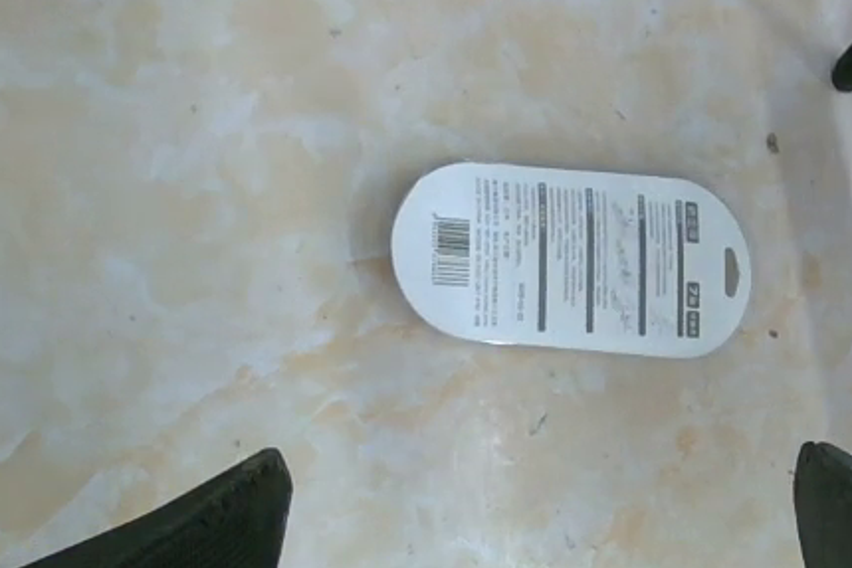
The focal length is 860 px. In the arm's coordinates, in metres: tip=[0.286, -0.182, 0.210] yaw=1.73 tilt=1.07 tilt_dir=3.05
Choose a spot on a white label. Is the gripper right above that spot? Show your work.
White label: pixel (547, 256)
Going straight down, the gripper lands at: (333, 471)
Gap right in the picture: about 0.078 m
Gap up in the picture: about 0.087 m
Picture right, in the arm's axes = (cos(yaw), sin(yaw)) = (cos(1.73), sin(1.73)) = (-0.159, 0.987)
Picture up, in the arm's axes = (-sin(yaw), cos(yaw)) = (-0.987, -0.159)
Move = gap right * picture right + gap up * picture up = 0.078 * (-0.159, 0.987) + 0.087 * (-0.987, -0.159) = (-0.098, 0.063) m
New position = tip + move = (0.286, -0.182) + (-0.098, 0.063) = (0.188, -0.119) m
Distance to move = sqrt((-0.098)^2 + 0.063^2) = 0.117 m
Lined up (within 0.02 m)? 0.117 >= 0.02, so no
